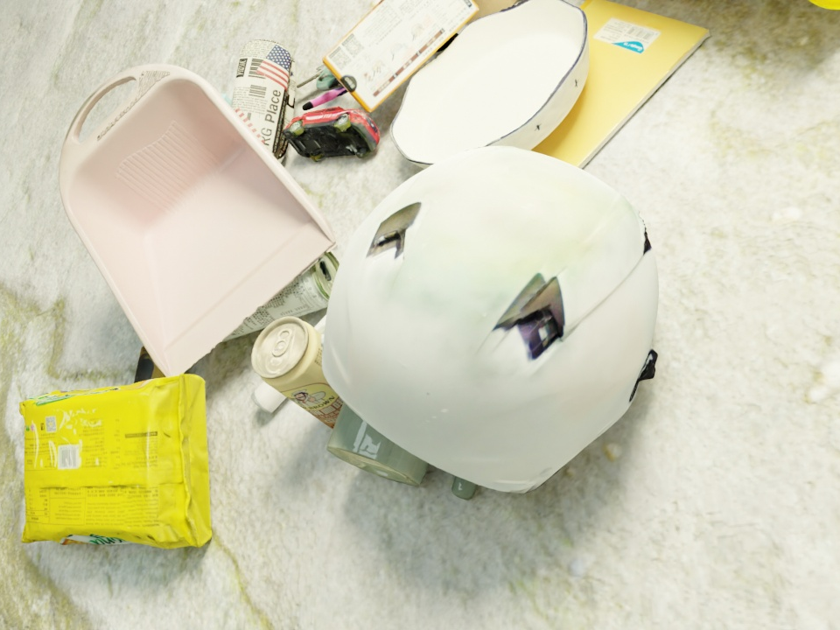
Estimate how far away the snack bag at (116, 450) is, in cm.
76.9
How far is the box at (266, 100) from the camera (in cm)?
94.5
